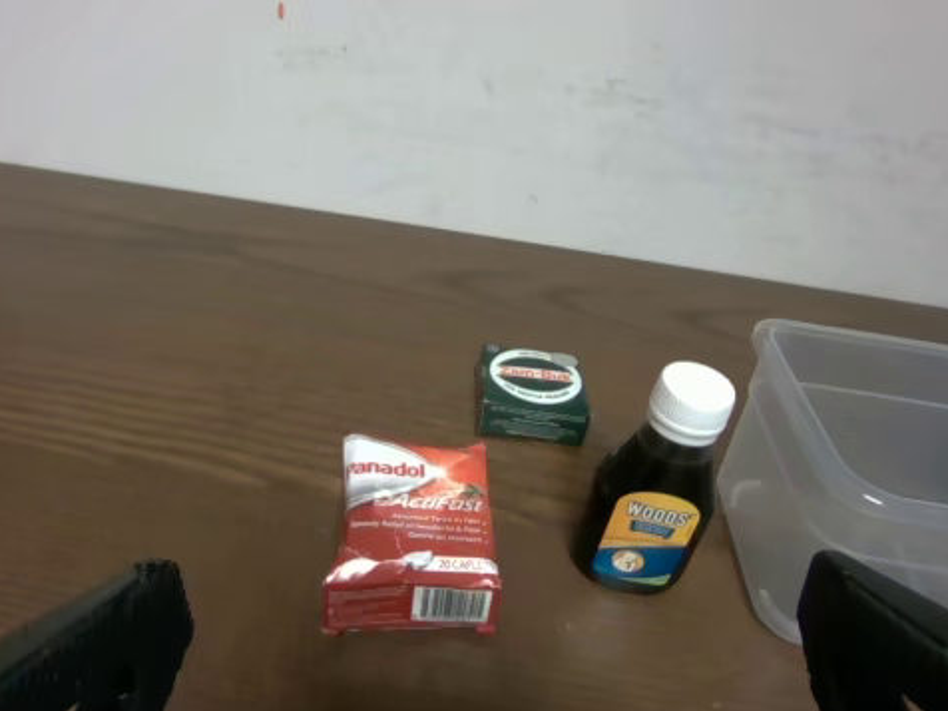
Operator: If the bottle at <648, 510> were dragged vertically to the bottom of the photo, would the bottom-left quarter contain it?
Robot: no
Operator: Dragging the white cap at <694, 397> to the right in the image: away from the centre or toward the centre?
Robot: away from the centre
